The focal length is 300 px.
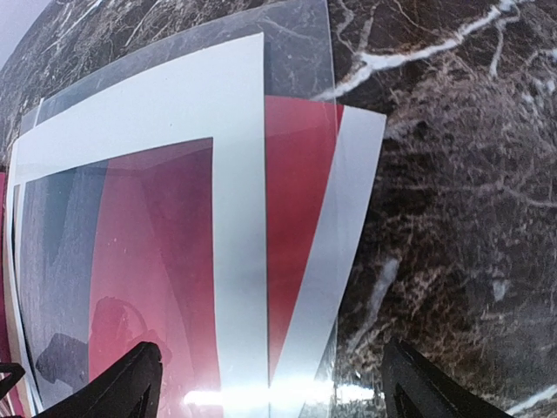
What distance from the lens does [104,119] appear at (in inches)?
6.64

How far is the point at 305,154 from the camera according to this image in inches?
4.60

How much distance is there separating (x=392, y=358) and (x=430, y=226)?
0.049 meters

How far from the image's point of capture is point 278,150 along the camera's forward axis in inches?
4.79

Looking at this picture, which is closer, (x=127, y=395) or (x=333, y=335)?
(x=127, y=395)

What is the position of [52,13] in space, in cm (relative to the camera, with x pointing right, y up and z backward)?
(-27.6, 24.8, -24.9)

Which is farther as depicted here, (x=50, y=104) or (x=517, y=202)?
(x=50, y=104)

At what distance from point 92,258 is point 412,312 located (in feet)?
0.590

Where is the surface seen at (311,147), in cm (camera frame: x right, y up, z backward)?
(1.6, 2.5, -11.6)

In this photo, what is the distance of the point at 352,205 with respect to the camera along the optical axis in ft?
0.361

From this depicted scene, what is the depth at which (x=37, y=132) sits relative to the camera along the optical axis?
215 mm

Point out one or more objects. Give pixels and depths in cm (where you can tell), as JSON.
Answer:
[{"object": "marble table", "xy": [452, 218], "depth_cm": 9.5}, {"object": "clear sheet", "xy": [296, 35]}]

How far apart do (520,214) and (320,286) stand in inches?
3.31

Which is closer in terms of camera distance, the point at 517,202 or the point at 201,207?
the point at 517,202

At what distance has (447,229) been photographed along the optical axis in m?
0.096

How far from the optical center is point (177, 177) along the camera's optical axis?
0.140 meters

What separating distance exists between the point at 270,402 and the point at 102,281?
12.1cm

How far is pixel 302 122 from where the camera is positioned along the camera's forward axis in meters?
0.118
